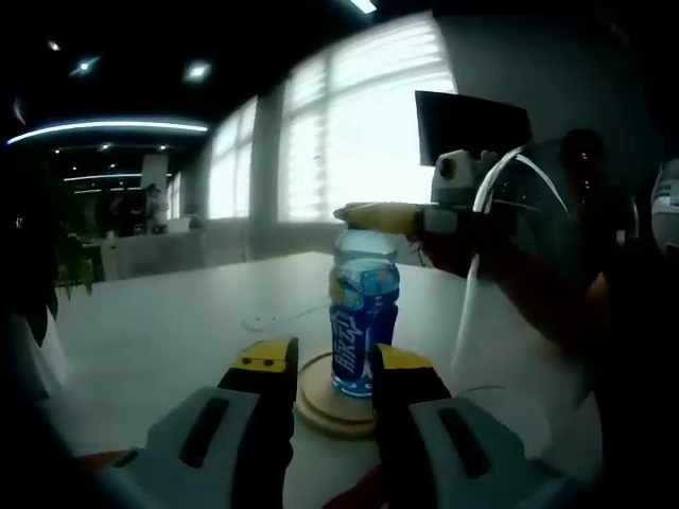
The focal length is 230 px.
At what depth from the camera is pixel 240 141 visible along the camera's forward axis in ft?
8.886

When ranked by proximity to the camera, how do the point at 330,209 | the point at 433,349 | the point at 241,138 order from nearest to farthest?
the point at 433,349, the point at 330,209, the point at 241,138

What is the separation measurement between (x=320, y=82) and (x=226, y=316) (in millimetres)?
2240

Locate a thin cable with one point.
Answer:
(300, 315)

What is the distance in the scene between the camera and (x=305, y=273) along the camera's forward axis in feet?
2.765

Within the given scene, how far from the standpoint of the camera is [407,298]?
1.898 feet

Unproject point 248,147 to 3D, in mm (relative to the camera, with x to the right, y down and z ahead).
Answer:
(-1273, -1304, 2565)

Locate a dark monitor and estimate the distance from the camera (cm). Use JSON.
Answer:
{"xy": [467, 127], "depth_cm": 81.5}

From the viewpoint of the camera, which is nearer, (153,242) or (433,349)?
(433,349)

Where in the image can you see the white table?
[159, 339]

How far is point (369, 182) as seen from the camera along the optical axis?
1580 mm

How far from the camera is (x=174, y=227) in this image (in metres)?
2.536

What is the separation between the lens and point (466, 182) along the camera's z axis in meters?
0.217

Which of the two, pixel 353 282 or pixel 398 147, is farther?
pixel 398 147

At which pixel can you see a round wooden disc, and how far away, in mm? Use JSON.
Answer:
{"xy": [324, 408], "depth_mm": 197}

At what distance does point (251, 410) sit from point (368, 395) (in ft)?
0.691

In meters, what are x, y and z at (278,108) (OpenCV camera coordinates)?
(-0.779, -1.612, 2.181)

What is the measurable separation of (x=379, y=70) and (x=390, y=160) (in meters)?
0.848

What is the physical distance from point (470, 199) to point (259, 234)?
2.540m

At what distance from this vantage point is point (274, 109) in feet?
7.328

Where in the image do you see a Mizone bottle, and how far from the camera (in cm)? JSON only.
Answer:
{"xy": [364, 318], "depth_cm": 19.6}

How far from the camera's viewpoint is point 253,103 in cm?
252.8
